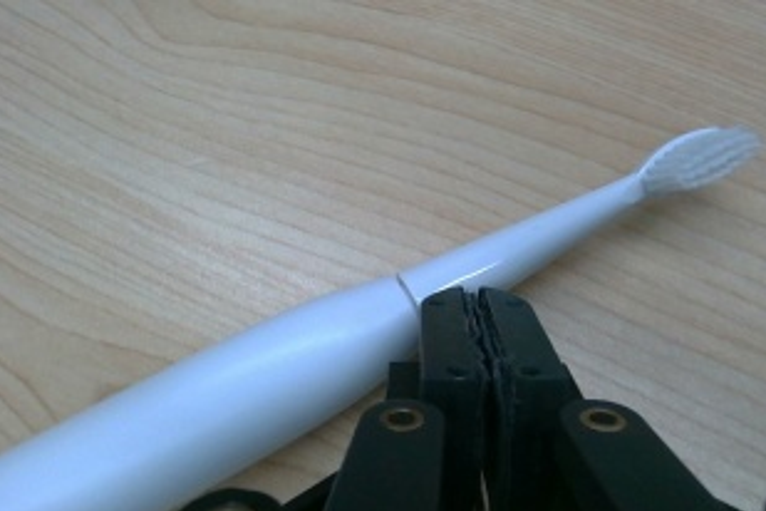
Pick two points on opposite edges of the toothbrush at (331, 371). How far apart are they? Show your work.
True span ≈ 1.9 cm
Opposite edges: (299, 309), (349, 406)
Span in the image = √((349 − 299)² + (406 − 309)²) = 109 px
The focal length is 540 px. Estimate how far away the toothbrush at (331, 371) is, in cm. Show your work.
Distance = focal length × true span / span in the image = 540 × 1.9 / 109 = 9.4 cm
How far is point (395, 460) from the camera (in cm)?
6.3
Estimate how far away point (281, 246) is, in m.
0.13
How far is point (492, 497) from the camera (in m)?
0.08
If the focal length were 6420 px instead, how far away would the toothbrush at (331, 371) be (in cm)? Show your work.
Distance = focal length × true span / span in the image = 6420 × 1.9 / 109 = 111.9 cm
